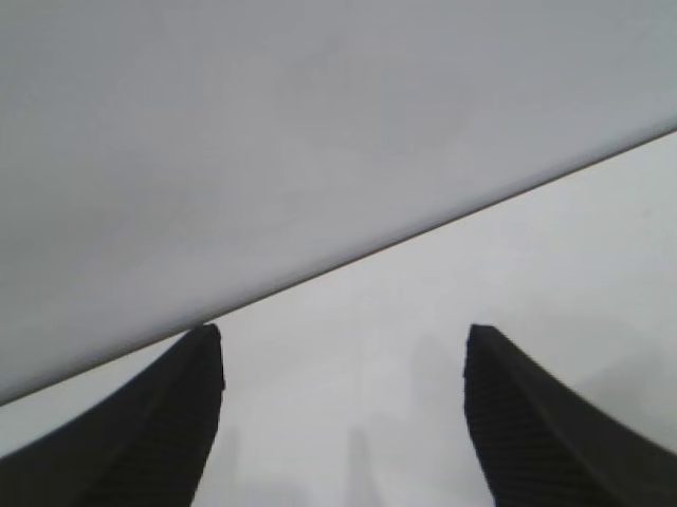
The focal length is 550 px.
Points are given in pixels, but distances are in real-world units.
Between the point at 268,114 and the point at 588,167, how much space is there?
1.044 feet

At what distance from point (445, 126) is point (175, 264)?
0.214m

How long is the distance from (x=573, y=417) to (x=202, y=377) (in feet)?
0.217

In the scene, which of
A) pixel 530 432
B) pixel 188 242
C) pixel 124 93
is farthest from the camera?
pixel 188 242

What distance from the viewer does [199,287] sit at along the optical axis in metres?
0.411

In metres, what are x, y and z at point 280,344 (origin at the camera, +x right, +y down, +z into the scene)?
(-0.046, 0.076, 0.394)

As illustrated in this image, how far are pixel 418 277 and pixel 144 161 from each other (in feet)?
0.727

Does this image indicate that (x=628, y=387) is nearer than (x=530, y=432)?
No

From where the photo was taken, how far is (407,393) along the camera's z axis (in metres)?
0.365

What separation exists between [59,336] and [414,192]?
280 millimetres

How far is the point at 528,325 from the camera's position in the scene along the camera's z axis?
393mm

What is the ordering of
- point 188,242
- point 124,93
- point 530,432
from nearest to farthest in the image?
1. point 530,432
2. point 124,93
3. point 188,242

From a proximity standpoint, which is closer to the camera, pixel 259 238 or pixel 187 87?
pixel 187 87

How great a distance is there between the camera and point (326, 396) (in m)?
0.364

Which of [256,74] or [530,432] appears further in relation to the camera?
[256,74]

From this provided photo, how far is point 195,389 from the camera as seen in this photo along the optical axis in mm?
102

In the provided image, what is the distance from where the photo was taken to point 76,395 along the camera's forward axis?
1.246 feet

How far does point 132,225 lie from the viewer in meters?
0.335

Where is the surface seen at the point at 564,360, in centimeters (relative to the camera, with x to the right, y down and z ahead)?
(14.8, 8.2, 37.1)

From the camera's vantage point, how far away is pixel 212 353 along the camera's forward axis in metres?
0.111

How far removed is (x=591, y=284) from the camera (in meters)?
0.411

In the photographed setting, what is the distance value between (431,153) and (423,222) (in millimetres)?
86

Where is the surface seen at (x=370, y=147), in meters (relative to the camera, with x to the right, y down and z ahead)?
(0.017, -0.063, 0.371)
